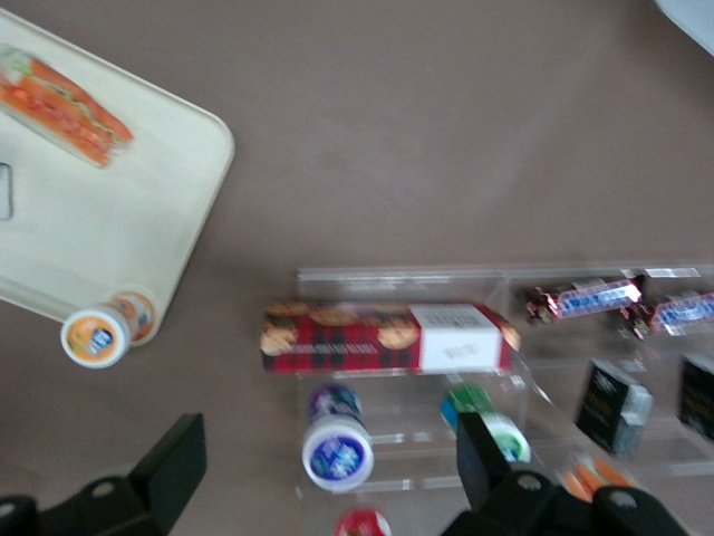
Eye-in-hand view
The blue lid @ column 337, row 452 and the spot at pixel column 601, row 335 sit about 15 inches from each other.
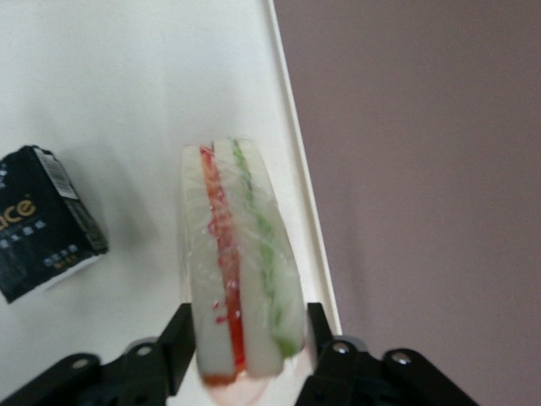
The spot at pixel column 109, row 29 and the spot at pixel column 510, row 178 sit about 12 inches from each other.
